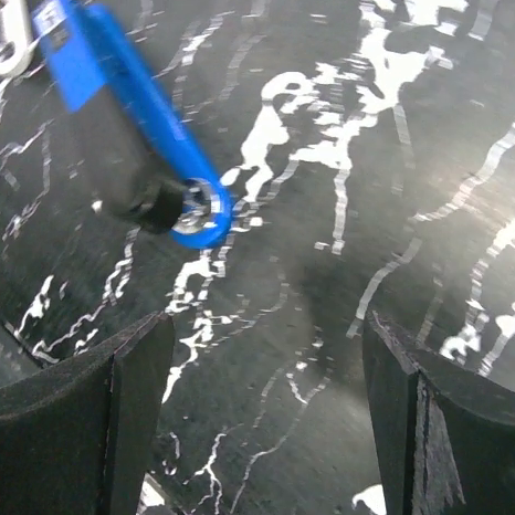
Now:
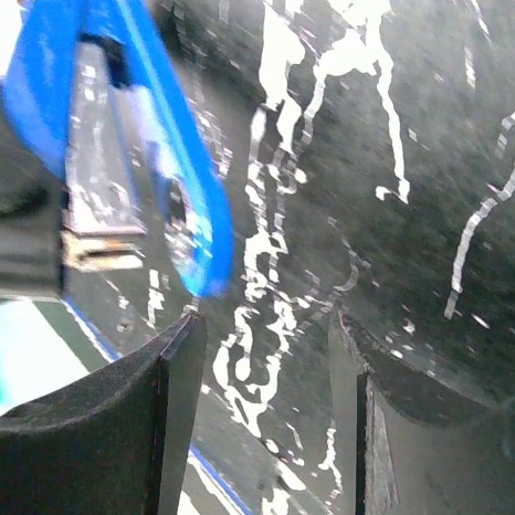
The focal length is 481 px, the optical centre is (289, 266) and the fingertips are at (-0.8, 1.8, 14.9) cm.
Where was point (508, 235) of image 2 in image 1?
[401, 285]
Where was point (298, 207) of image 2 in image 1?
[247, 243]
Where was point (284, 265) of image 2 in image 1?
[216, 287]
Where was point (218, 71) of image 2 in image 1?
[205, 130]
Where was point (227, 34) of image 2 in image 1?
[223, 108]
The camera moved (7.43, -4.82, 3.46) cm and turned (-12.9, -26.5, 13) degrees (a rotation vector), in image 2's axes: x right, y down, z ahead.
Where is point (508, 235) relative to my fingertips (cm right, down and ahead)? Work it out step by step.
Same point in image 1: (401, 285)
Lens distortion: small
With the camera's turn undone = (401, 285) rotated by (12.9, 26.5, -13) degrees = (681, 100)
Parallax in x = 681 - 508 = 173 px
Pixels from centre = 681 - 289 = 392 px
Depth = (focal length * move right - pixels from centre * move ahead) / parallax = (481 * 7.43 - 392 * 3.46) / 173 = (3573.83 - 1356.32) / 173 = 2217.51 / 173 = 12.8 cm
Right of the camera = (x - centre x) * depth / focal length = (508 - 289) * 12.8 / 481 = 5.8 cm
Down from the camera = (y - centre y) * depth / focal length = (235 - 266) * 12.8 / 481 = -0.8 cm
Offset = (right, down, depth) - fingertips = (5.8, -0.8, 12.8) - (-0.8, 1.8, 14.9) = (6.6, -2.6, -2.1) cm
Between the fingers? no
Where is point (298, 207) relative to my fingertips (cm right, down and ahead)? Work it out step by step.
Same point in image 1: (247, 243)
Lens distortion: small
With the camera's turn undone = (247, 243) rotated by (12.9, 26.5, -13) degrees = (462, 109)
Parallax in x = 462 - 298 = 164 px
Pixels from centre = 462 - 289 = 173 px
Depth = (focal length * move right - pixels from centre * move ahead) / parallax = (481 * 7.43 - 173 * 3.46) / 164 = (3573.83 - 598.58) / 164 = 2975.25 / 164 = 18.1 cm
Right of the camera = (x - centre x) * depth / focal length = (298 - 289) * 18.1 / 481 = 0.3 cm
Down from the camera = (y - centre y) * depth / focal length = (207 - 266) * 18.1 / 481 = -2.2 cm
Offset = (right, down, depth) - fingertips = (0.3, -2.2, 18.1) - (-0.8, 1.8, 14.9) = (1.1, -4.0, 3.2) cm
Between the fingers? no
